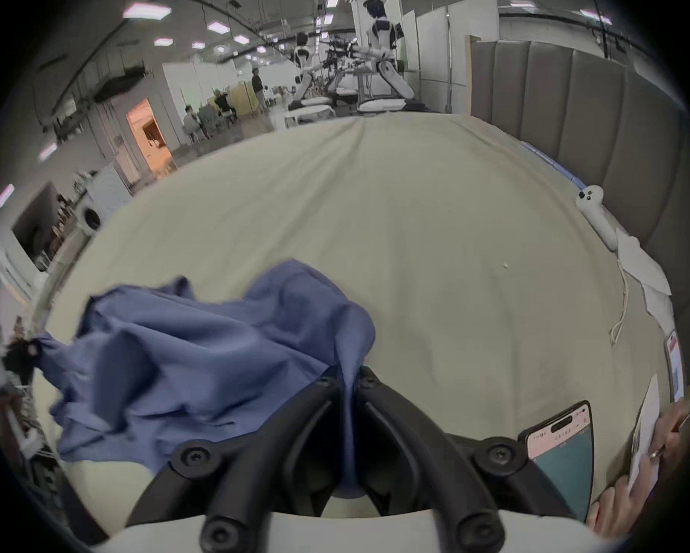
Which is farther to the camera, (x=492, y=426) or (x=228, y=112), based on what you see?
(x=228, y=112)

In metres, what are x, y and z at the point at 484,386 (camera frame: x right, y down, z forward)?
(0.093, 0.074, 0.112)

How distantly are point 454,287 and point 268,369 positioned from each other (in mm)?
151

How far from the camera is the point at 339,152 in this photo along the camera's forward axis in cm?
37.9

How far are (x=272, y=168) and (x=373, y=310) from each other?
14.45 inches

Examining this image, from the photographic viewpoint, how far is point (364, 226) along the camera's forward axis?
0.223 m

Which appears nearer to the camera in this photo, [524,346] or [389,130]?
[524,346]

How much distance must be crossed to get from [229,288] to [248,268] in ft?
0.094

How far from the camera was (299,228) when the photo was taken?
0.775 feet

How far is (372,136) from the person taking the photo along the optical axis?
1.431 ft

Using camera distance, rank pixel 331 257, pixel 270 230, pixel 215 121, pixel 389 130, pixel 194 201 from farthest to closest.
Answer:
pixel 215 121
pixel 389 130
pixel 194 201
pixel 270 230
pixel 331 257

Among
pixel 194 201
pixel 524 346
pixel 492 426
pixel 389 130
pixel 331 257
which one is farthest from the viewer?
pixel 389 130

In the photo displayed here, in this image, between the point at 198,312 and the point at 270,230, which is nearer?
the point at 198,312

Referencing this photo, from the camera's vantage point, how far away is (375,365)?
0.135 m

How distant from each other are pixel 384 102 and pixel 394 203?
224.1cm

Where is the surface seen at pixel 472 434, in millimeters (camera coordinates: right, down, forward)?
(80, 99, 95)

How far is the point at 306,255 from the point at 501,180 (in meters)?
0.325

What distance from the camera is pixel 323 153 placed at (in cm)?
39.1

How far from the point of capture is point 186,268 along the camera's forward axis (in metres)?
0.227

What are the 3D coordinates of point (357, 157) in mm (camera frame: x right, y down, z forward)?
(22, -214, 351)

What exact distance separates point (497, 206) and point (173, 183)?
2.910 ft

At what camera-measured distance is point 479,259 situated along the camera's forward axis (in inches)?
6.93

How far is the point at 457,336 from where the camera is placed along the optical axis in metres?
0.138
